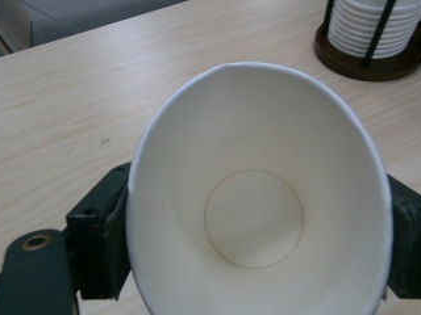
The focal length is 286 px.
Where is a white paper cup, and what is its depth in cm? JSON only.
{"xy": [257, 211], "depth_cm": 13.4}
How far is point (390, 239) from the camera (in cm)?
7.1
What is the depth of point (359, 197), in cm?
8.3
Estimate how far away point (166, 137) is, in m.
0.086
